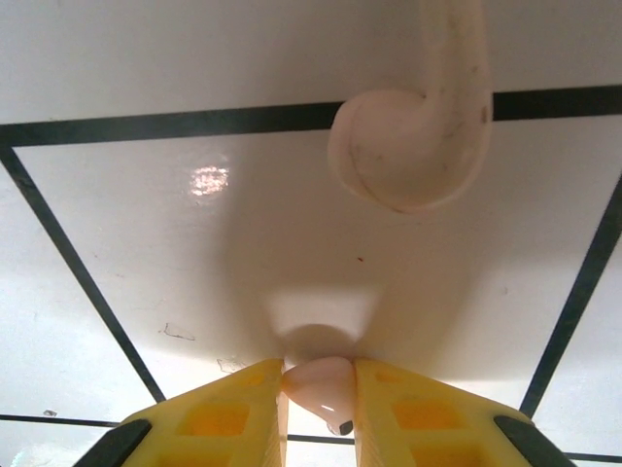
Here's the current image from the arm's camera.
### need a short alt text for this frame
Yellow gripper holding small pink object over tiles

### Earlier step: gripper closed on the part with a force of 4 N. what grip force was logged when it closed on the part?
The logged grip force was 4 N.

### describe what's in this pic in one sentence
A yellow two-fingered gripper pinches a small, shiny pale pink object above white tiles with dark grout lines, with a pale hook-shaped piece nearby.

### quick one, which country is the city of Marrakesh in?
Morocco

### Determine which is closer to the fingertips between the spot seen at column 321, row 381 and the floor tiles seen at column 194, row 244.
The spot seen at column 321, row 381

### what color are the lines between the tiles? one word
Black

